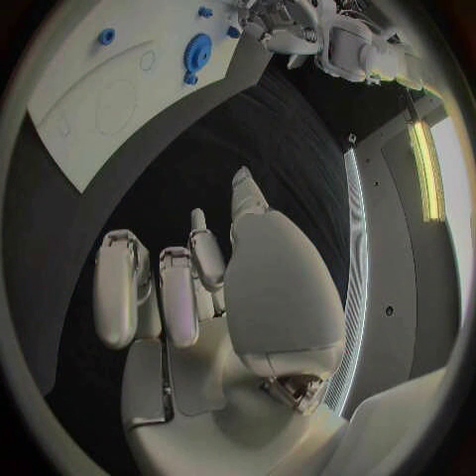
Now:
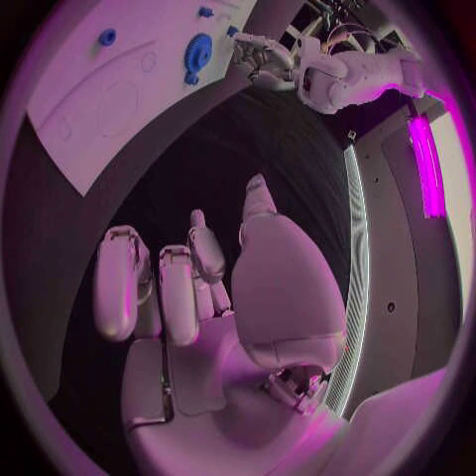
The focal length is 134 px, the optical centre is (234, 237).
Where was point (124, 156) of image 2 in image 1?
[123, 154]
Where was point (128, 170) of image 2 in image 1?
[126, 168]
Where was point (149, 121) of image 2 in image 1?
[148, 120]
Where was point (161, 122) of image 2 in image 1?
[160, 121]
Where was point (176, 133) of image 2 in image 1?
[174, 132]
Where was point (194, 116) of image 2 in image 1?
[194, 116]
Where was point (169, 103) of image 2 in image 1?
[168, 102]
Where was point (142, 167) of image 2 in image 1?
[140, 165]
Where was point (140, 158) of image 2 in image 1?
[138, 156]
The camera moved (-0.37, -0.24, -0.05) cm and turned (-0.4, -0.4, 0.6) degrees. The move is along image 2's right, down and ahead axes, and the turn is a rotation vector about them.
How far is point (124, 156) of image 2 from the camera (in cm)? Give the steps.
Match in image 1: (123, 154)
Lens distortion: too large to triangulate
Estimated depth ≈ 15.9 cm
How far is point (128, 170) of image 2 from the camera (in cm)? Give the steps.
Match in image 1: (126, 168)
Lens distortion: too large to triangulate
Estimated depth ≈ 18.8 cm
